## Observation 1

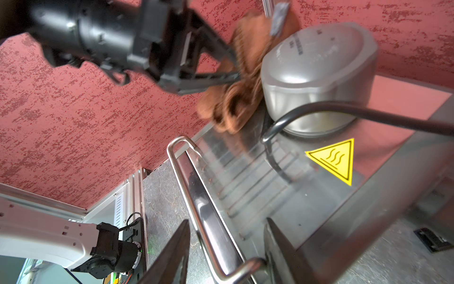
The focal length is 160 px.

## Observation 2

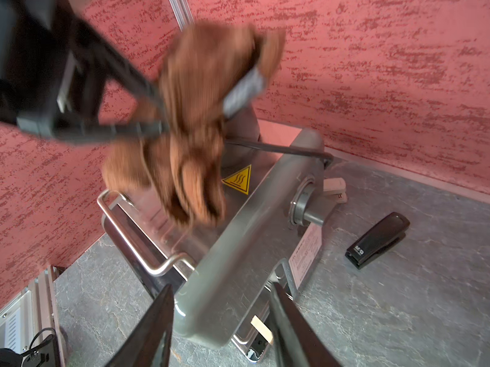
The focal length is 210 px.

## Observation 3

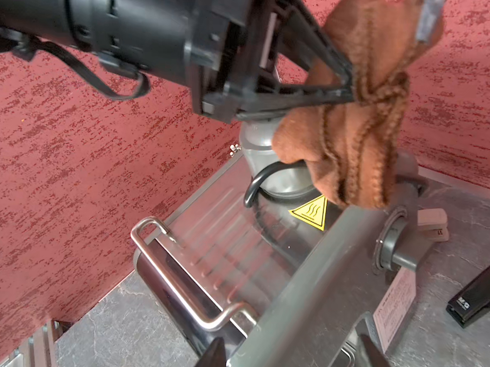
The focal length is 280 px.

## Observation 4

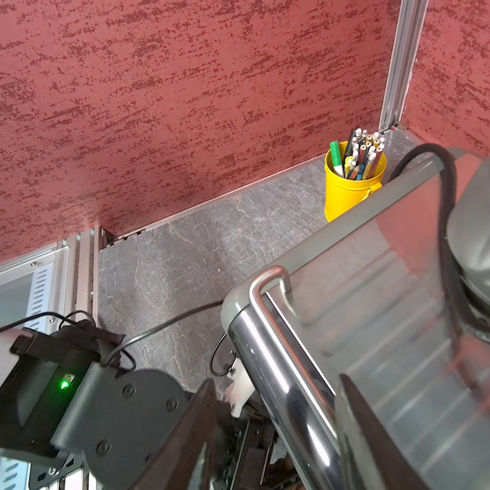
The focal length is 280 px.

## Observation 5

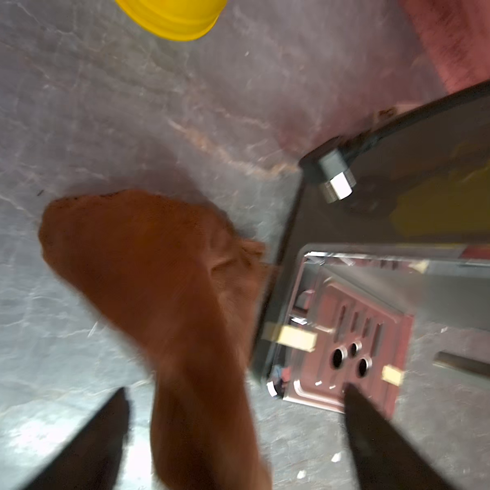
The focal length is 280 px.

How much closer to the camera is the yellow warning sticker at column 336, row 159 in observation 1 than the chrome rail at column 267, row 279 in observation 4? 3.5 cm
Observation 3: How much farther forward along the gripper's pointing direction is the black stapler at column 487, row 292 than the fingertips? 20.1 cm
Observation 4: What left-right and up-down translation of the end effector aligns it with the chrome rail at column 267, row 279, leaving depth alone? left by 0.2 cm; up by 0.7 cm
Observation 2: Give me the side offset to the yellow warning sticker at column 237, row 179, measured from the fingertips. right by 1.6 cm
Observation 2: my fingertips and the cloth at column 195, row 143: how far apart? 8.9 cm
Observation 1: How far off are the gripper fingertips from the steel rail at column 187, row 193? 4.5 cm
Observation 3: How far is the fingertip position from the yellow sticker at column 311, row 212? 11.7 cm
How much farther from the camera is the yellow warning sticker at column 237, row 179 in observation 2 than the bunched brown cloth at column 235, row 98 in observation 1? 2.5 cm
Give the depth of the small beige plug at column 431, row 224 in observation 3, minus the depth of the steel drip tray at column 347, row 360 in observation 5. 18.5 cm
